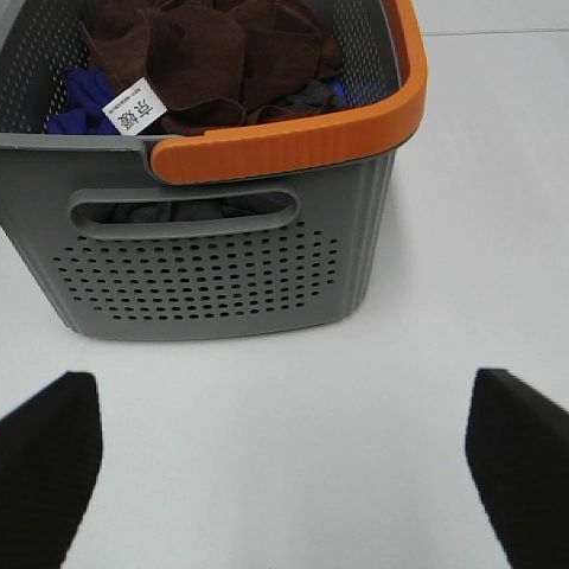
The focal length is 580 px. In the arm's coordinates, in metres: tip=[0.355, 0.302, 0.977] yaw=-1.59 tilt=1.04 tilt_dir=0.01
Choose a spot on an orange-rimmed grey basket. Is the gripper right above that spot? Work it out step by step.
Orange-rimmed grey basket: pixel (298, 138)
Where the gripper would land: below the image
Offset right in the image ≈ 0.006 m
Offset up in the image ≈ 0.163 m
Image right, in the arm's axes = (cos(yaw), sin(yaw)) = (cos(-1.59), sin(-1.59)) = (-0.019, -1.000)
Image up, in the arm's axes = (-sin(yaw), cos(yaw)) = (1.000, -0.019)
Move = offset right · image right + offset up · image up = 0.006 · (-0.019, -1.000) + 0.163 · (1.000, -0.019) = (0.163, -0.009) m
Target = tip + move = (0.355, 0.302) + (0.163, -0.009) = (0.518, 0.293) m
Length of the move = √(0.163² + (-0.009)²) = 0.163 m
Lined up (within 0.02 m)? 0.163 ≥ 0.02, so no
